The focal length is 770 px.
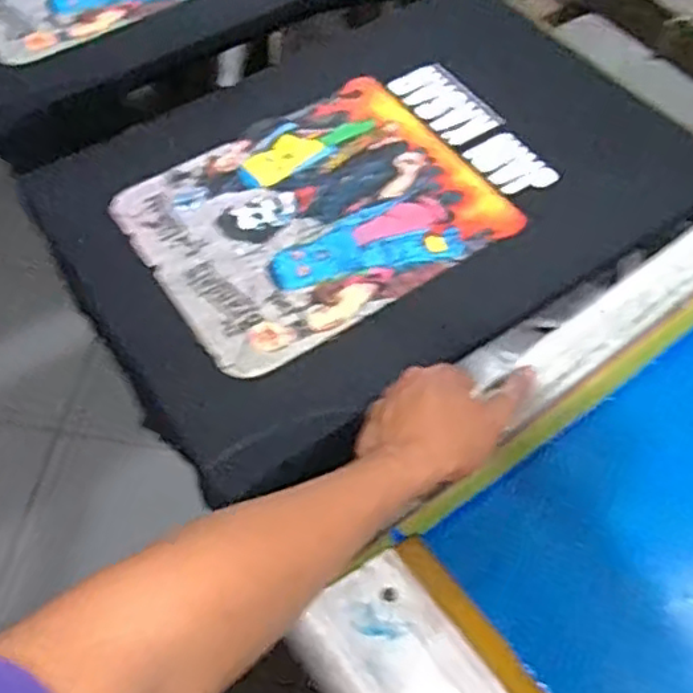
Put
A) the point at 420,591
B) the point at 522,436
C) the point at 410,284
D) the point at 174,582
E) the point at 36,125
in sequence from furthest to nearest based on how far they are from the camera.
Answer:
the point at 36,125, the point at 410,284, the point at 522,436, the point at 420,591, the point at 174,582

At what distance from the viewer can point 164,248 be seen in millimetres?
700

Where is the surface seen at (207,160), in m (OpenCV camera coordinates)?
(-0.140, -0.186, 0.765)

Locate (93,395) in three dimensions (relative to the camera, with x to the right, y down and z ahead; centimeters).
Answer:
(-63.0, 12.1, 188.0)

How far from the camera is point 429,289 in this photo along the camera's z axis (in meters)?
0.689

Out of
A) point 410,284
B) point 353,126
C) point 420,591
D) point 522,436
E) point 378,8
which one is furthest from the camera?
point 378,8

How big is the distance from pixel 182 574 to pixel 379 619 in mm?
198

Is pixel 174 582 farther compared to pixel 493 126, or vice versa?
pixel 493 126

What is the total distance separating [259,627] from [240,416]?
0.268 metres

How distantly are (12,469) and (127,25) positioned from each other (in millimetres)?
1267

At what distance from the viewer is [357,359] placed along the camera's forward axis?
65.6 cm

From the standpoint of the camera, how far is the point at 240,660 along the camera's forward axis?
0.371 metres

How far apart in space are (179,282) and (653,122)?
568 mm

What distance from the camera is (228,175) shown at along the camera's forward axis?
757 mm

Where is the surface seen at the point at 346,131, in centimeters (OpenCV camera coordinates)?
(-0.1, -22.0, 78.8)

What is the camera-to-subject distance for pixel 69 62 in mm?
882

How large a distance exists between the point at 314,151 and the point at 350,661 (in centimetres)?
49.6

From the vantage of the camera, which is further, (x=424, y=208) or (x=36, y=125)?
(x=36, y=125)

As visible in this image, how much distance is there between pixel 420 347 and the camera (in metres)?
0.681

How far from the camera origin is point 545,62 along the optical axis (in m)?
0.949

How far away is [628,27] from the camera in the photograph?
0.905 meters

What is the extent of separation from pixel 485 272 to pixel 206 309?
255mm

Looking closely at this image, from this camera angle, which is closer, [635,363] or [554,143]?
[635,363]
